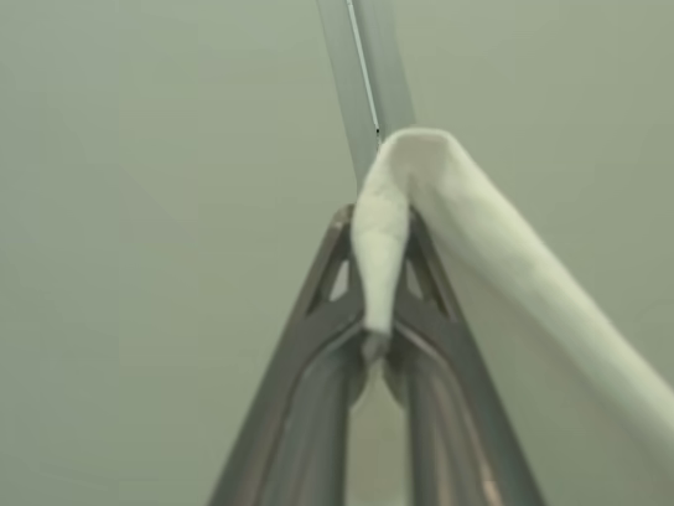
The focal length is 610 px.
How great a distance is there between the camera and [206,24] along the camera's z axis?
20.99 inches

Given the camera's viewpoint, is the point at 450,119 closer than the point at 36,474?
No

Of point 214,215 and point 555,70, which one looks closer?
point 214,215

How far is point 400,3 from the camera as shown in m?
0.58

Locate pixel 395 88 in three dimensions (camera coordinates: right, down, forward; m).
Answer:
(0.059, -0.164, 0.589)

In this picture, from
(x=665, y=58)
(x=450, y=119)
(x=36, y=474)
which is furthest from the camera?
(x=665, y=58)

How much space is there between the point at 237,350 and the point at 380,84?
0.29 m

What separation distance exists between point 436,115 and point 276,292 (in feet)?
0.77

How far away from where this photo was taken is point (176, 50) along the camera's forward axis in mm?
528

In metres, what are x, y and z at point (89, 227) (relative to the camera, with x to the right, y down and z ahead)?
(-0.209, -0.022, 0.519)

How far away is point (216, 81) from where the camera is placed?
1.770 ft

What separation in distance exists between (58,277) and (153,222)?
0.09 m

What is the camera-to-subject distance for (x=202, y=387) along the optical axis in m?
0.56

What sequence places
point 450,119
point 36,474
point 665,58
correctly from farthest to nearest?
point 665,58 → point 450,119 → point 36,474

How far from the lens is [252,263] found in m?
0.56

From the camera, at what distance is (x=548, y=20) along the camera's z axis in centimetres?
62.7

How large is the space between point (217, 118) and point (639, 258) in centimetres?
49.0

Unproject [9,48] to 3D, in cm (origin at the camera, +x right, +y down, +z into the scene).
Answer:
(-27.2, -16.9, 49.2)

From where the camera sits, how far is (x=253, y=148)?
0.55 meters

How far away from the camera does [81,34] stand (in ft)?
1.66

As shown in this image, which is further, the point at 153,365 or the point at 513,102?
the point at 513,102

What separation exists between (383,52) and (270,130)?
0.456 feet

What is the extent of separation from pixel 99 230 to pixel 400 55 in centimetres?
32.6
